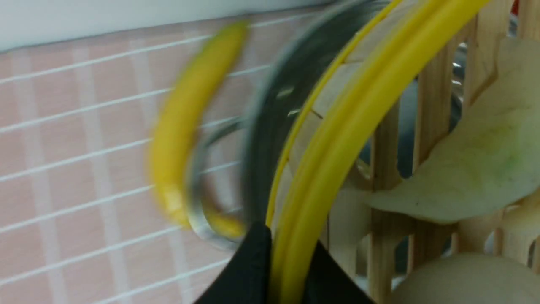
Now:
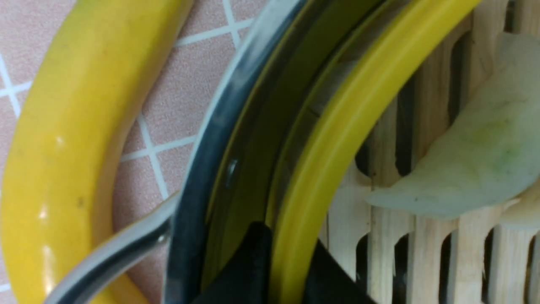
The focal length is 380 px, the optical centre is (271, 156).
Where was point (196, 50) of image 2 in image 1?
[241, 76]
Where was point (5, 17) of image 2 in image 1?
[158, 59]
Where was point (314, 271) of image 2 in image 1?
on the gripper
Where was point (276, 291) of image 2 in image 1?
on the gripper
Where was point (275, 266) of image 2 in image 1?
on the gripper
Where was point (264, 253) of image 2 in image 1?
on the gripper
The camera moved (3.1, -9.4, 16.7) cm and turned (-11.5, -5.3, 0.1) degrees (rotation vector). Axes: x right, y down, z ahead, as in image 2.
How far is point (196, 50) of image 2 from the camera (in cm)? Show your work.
Same point in image 1: (241, 76)
Lens distortion: small
Without the rotation = (241, 76) rotated by (11.5, 5.3, -0.1) degrees = (275, -8)
Shift in x = 275 − 196 = 79 px
Pixels from centre = 275 − 271 = 4 px
Depth = (focal length × move right − pixels from centre × move ahead) ÷ shift = (380 × 3.1 − 4 × 16.7) ÷ 79 = (1178 − 66.8) ÷ 79 = 1111.2 ÷ 79 = 14.1 cm
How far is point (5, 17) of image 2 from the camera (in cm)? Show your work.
Same point in image 1: (158, 59)
Lens distortion: small
Without the rotation = (158, 59) rotated by (11.5, 5.3, -0.1) degrees = (188, -24)
Shift in x = 188 − 5 = 183 px
Pixels from centre = 188 − 271 = -83 px
Depth = (focal length × move right − pixels from centre × move ahead) ÷ shift = (380 × 3.1 − (-83) × 16.7) ÷ 183 = (1178 − (-1386.1)) ÷ 183 = 2564.1 ÷ 183 = 14.0 cm
